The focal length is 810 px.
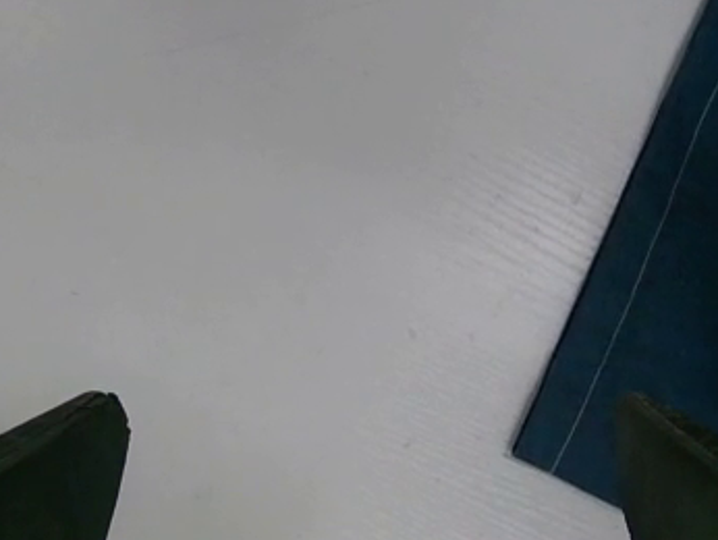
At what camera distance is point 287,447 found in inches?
13.08

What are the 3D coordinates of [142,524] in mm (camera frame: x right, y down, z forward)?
(-88, 103, 328)

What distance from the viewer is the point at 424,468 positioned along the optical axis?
1.091ft

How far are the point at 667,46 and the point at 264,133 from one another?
0.585 feet

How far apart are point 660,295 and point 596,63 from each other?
0.10 metres

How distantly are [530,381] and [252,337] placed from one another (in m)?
0.12

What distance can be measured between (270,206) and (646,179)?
0.16 m

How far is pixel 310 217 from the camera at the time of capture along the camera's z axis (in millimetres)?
342

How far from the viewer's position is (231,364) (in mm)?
335

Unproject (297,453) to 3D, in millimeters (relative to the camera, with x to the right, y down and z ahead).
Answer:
(-25, 76, 332)

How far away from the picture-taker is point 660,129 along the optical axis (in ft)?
1.14

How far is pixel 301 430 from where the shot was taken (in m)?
0.33

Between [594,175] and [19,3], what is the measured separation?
9.86 inches

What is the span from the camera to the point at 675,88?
35.0cm

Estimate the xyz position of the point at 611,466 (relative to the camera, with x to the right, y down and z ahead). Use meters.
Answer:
(0.106, 0.083, 0.333)

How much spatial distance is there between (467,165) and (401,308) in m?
0.07

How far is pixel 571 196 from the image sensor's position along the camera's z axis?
1.132 ft

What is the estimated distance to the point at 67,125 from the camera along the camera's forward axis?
1.124 feet
